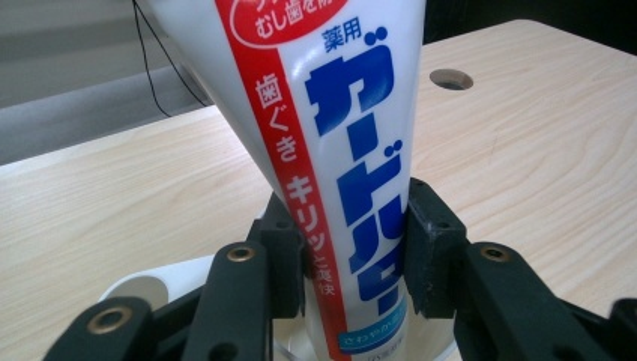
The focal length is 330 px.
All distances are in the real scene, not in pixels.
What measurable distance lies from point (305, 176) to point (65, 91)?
133.1 centimetres

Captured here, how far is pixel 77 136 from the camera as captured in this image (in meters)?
1.267

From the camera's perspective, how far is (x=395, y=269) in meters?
0.091

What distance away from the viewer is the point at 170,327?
6.3 centimetres

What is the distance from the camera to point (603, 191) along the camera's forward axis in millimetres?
257

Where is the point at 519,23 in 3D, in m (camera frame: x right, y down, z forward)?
(0.305, -0.240, 0.493)

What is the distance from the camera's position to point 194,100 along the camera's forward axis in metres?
1.361

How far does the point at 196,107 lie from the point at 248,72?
144.8 centimetres

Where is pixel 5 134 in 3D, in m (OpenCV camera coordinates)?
(-1.102, -0.162, 1.139)

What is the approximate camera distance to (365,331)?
0.317ft

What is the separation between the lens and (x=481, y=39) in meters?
0.455

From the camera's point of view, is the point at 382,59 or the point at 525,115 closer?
the point at 382,59

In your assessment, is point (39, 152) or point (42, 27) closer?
point (42, 27)

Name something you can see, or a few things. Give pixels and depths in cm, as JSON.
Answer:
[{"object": "toothpaste tube", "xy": [331, 151], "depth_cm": 6.6}]

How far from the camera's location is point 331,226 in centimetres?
7.6

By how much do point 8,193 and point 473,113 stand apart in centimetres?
41.4

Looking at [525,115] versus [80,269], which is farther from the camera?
[525,115]

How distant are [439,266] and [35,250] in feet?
0.855
